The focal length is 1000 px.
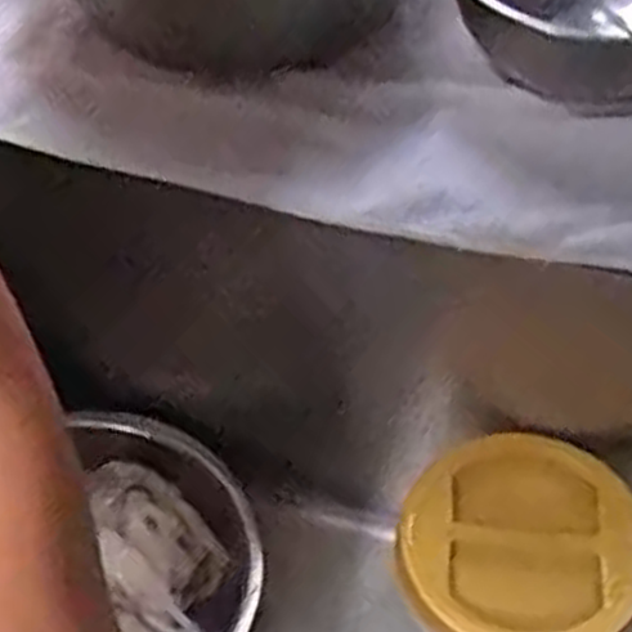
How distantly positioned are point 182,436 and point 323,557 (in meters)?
0.13

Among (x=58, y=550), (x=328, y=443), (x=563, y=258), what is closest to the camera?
(x=58, y=550)

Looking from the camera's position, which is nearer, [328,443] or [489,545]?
[489,545]

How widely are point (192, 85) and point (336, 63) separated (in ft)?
0.26

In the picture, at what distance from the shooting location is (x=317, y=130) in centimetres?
53.7

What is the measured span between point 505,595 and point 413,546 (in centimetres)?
5.7

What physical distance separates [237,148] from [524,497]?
25.3cm

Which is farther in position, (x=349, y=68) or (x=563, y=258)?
(x=349, y=68)

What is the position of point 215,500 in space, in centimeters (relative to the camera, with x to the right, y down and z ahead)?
(-6.8, 12.4, 66.4)

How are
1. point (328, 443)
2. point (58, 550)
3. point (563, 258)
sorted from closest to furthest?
point (58, 550)
point (563, 258)
point (328, 443)

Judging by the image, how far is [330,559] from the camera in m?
0.70

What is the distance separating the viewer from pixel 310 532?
0.71m

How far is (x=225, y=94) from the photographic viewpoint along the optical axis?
0.55 m

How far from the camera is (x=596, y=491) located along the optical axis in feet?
1.86

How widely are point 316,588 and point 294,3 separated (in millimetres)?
383

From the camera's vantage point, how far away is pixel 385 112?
0.54 meters

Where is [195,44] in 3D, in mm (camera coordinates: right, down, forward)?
(-67, -148, 569)

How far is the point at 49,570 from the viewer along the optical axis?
0.36 m

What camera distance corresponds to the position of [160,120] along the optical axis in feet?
1.77

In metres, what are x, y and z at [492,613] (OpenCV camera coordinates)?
(0.096, 0.162, 0.530)

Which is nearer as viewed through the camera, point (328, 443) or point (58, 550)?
point (58, 550)

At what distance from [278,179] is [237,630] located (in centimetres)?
28.6

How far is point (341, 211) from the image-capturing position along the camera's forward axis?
506mm
